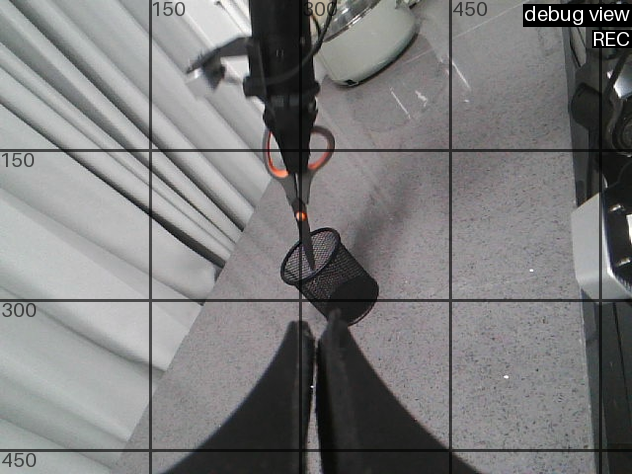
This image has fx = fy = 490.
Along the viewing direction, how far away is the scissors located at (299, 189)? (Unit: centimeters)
52.9
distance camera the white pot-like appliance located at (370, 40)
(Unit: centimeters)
107.7
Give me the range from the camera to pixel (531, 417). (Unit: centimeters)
40.3
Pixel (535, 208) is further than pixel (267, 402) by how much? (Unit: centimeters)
48.1
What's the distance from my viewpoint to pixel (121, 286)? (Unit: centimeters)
75.9
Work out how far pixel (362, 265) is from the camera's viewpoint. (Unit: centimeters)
67.7
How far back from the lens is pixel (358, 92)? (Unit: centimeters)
114.4
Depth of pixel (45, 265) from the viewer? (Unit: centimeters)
68.9
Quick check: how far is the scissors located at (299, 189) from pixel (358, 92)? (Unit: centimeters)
67.9
